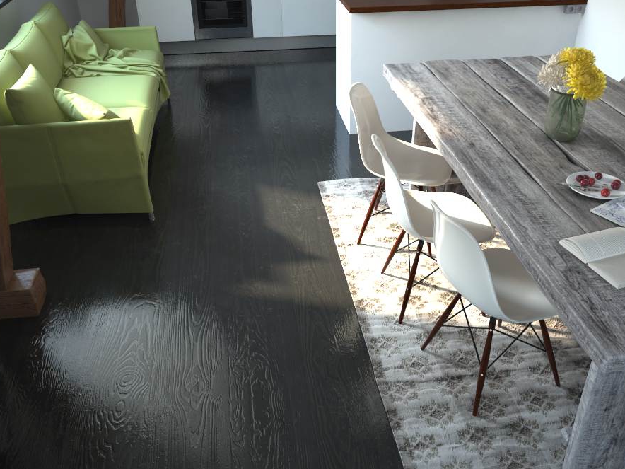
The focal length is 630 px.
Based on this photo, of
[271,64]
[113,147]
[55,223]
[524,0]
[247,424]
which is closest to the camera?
[247,424]

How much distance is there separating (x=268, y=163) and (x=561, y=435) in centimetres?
268

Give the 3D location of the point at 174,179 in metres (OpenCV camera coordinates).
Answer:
(-0.88, -0.35, 4.05)

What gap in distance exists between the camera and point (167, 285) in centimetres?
307

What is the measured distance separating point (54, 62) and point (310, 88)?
216 cm

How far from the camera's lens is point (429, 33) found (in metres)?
4.31

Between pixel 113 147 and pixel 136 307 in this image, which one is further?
pixel 113 147

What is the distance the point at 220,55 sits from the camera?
21.0ft

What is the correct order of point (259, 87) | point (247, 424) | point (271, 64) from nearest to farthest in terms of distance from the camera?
1. point (247, 424)
2. point (259, 87)
3. point (271, 64)

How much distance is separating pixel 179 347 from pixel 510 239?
57.9 inches

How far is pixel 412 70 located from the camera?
3.39 metres

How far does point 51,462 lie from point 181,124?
3.09m

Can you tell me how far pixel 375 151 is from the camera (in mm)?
3313

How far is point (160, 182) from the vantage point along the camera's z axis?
4.00m

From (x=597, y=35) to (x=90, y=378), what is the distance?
3805 mm

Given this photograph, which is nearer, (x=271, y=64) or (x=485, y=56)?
(x=485, y=56)

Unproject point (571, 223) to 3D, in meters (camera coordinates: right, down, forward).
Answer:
(0.84, -0.04, 2.00)

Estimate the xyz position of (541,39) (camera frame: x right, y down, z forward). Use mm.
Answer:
(1648, -1397, 4440)

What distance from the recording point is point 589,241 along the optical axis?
1832mm

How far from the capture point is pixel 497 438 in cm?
224

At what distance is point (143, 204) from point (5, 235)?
2.96 ft

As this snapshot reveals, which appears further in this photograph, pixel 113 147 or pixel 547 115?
pixel 113 147

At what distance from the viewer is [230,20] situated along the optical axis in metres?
6.30
